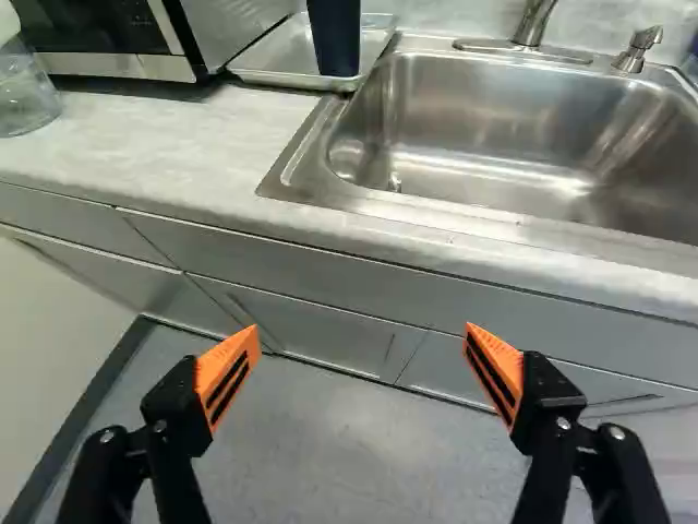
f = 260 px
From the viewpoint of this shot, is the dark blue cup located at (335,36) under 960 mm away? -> yes
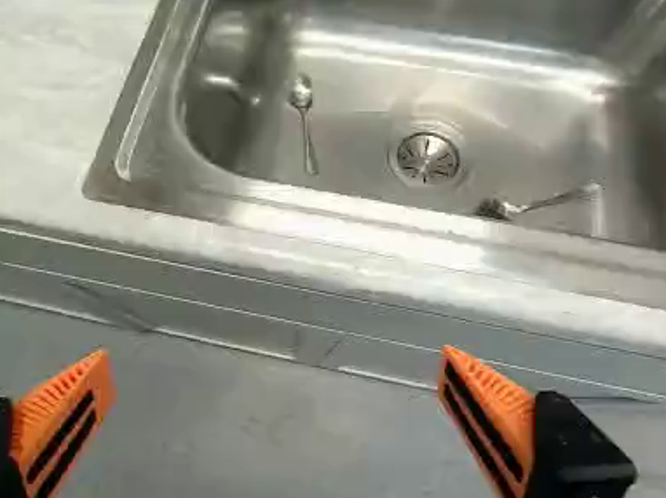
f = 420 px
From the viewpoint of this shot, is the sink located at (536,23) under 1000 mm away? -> yes
